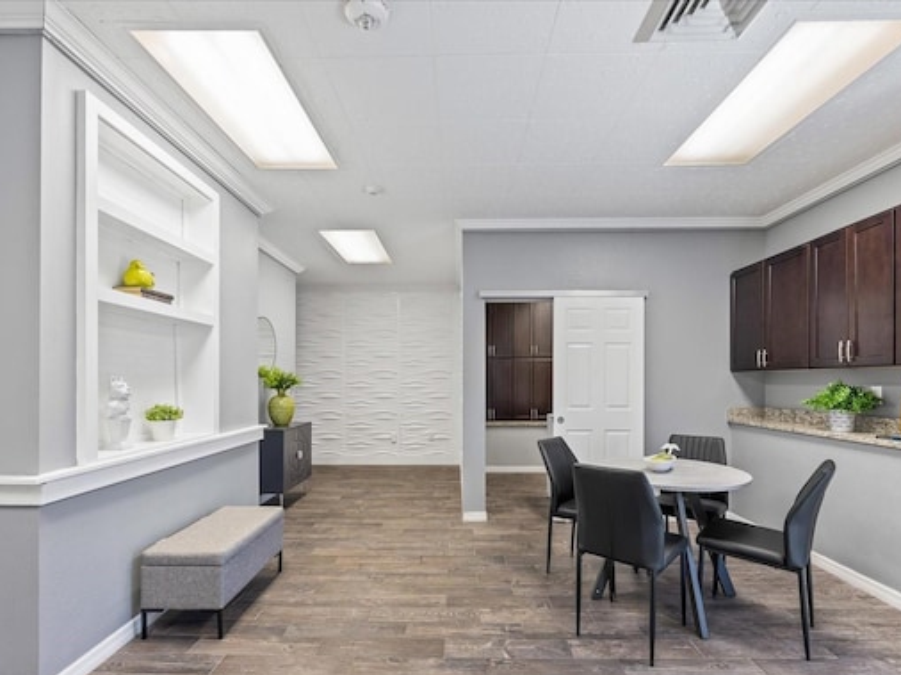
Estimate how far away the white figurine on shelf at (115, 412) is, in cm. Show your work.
Opposite edges: (119, 376), (115, 449)
True size ≈ 38.2 cm
Size in the image = √((119 − 115)² + (449 − 376)²) = 73 px
Focal length ≈ 500 px
Distance = focal length × true size / size in the image = 500 × 38.2 / 73 = 261.6 cm
